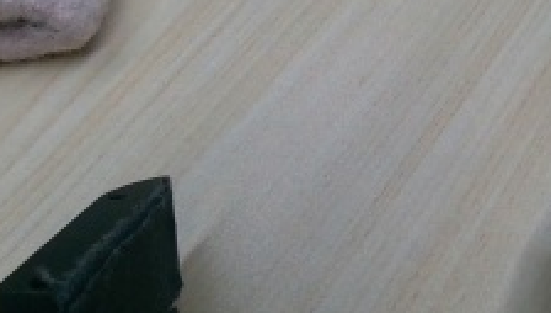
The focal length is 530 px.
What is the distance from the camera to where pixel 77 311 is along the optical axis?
0.201 ft

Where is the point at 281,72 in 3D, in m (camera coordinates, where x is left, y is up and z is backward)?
(-0.002, 0.020, -0.128)

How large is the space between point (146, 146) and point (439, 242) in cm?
6.6

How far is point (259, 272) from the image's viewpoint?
0.104m

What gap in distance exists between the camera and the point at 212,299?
103 mm

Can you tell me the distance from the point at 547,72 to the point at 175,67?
0.089 meters

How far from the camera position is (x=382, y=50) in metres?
0.129

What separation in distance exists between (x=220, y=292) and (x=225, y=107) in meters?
0.043

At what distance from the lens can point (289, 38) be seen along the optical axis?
0.439ft

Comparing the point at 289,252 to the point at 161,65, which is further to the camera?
the point at 161,65

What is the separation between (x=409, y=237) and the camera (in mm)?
105

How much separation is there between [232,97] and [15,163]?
4.9cm

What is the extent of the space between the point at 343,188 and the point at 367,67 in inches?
1.30

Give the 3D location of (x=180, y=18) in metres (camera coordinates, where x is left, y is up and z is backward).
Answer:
(0.023, 0.035, -0.140)

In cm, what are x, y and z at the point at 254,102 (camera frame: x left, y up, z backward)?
(0.4, 1.2, -12.5)

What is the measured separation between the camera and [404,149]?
0.115 meters

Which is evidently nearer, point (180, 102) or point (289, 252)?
point (289, 252)

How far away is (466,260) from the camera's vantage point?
10.1 cm

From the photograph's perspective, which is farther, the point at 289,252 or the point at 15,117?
the point at 15,117

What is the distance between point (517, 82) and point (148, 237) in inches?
3.58

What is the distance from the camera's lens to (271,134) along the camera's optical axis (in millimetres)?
120
